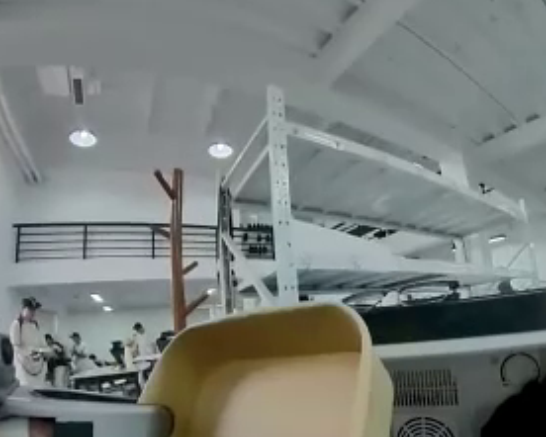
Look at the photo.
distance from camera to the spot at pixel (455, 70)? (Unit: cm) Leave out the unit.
186.7

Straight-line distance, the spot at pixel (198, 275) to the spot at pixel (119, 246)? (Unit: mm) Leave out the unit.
1758

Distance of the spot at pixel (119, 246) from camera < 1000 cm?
yes

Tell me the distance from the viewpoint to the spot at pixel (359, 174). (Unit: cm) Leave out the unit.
122.3

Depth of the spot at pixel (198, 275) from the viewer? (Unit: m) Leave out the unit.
6.111

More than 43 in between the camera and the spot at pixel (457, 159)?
yes

